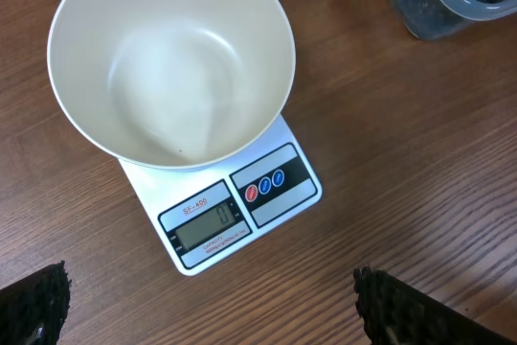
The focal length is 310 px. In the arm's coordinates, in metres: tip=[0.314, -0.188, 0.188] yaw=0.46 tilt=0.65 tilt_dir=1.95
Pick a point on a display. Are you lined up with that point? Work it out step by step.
Display: pixel (215, 219)
Where the gripper would land if lowered straight down: (206, 250)
Gap right in the picture ≈ 0.008 m
Gap up in the picture ≈ 0.026 m
Picture right, in the arm's axes = (cos(yaw), sin(yaw)) = (cos(0.46), sin(0.46)) = (0.896, 0.444)
Picture up, in the arm's axes = (-sin(yaw), cos(yaw)) = (-0.444, 0.896)
Move = gap right · picture right + gap up · picture up = 0.008 · (0.896, 0.444) + 0.026 · (-0.444, 0.896) = (-0.004, 0.027) m
Goal = tip + move = (0.314, -0.188) + (-0.004, 0.027) = (0.310, -0.161) m
Length of the move = √((-0.004)² + 0.027²) = 0.027 m
Lined up (within 0.02 m)? 0.027 ≥ 0.02, so no
